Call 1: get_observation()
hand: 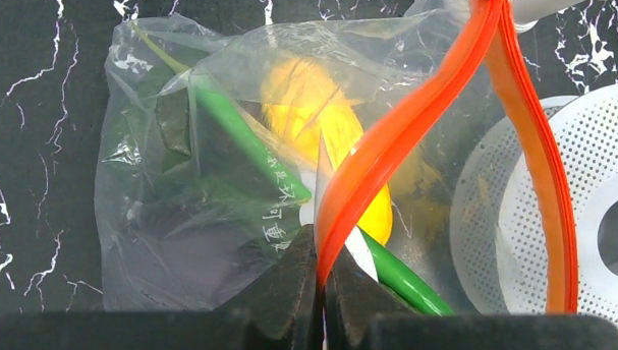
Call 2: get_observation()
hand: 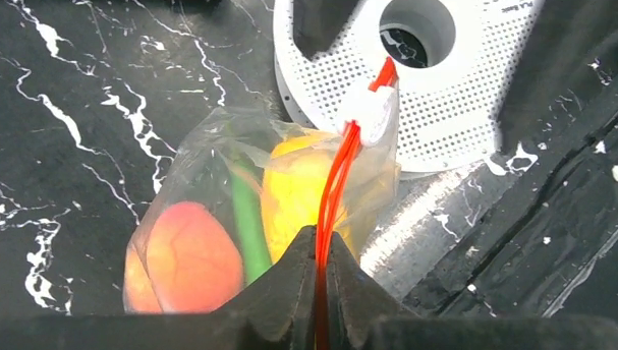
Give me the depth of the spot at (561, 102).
14.8 in
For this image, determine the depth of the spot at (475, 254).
14.2 in
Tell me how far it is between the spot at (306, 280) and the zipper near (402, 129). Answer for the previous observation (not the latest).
1.7 in
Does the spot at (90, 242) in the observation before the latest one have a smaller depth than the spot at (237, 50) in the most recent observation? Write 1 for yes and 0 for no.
1
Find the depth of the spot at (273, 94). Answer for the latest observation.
14.1 in
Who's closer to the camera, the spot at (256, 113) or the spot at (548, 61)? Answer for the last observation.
The spot at (548, 61)
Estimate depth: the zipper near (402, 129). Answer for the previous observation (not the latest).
4.2 in
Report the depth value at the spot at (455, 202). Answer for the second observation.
14.2 in
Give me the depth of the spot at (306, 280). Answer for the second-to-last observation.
3.7 in
